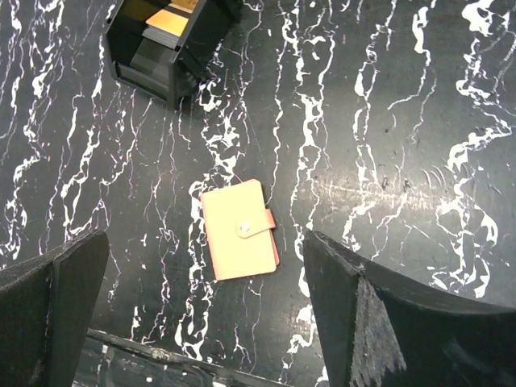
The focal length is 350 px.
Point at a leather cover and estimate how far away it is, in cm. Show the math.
Location: (239, 218)
Edges: (232, 186), (249, 275)
Apparent size = √((249 - 232)² + (275 - 186)²) = 91 px
True size ≈ 10.4 cm
Depth = focal length × true size / apparent size = 350 × 10.4 / 91 = 40.0 cm
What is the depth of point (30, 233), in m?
0.537
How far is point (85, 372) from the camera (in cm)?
47.1
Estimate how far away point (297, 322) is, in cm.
38.2
